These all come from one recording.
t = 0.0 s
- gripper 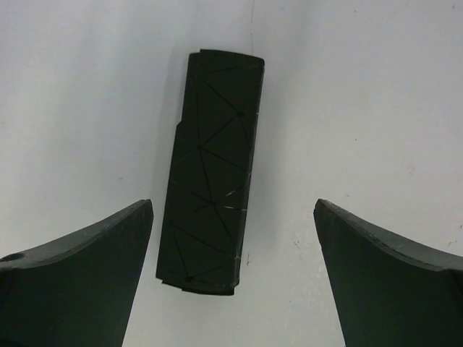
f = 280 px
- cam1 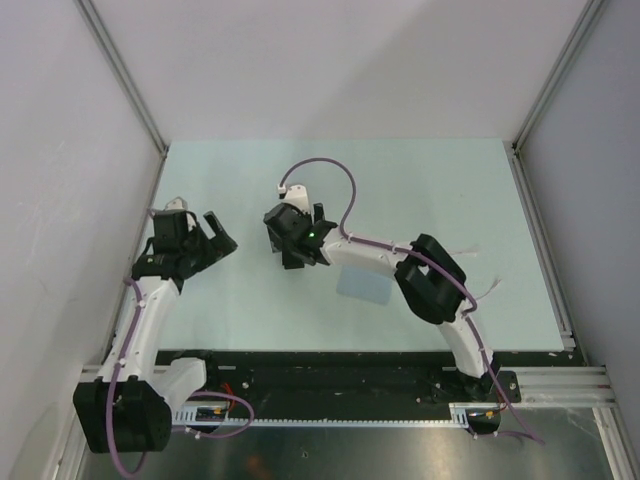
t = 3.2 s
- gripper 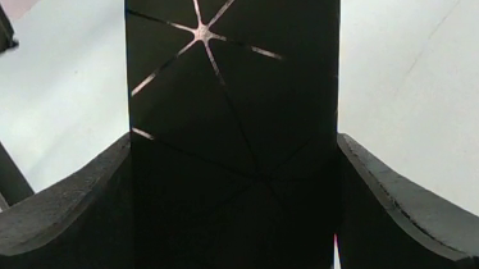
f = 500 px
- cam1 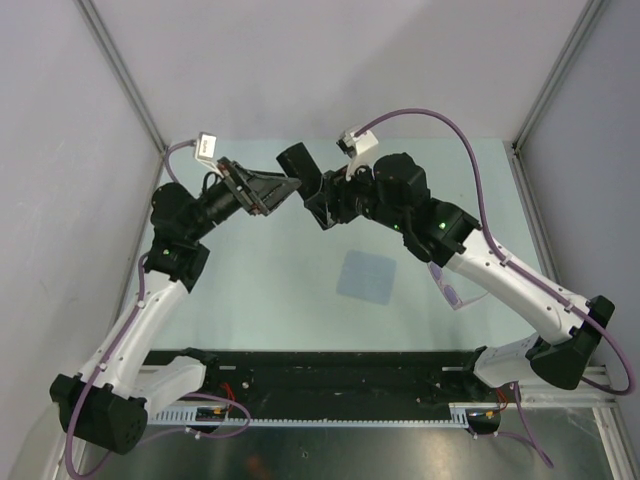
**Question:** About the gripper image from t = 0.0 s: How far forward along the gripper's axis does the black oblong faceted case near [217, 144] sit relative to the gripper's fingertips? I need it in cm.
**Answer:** 5.3

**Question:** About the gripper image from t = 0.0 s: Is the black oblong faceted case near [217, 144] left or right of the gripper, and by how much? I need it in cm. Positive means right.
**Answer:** -1.0

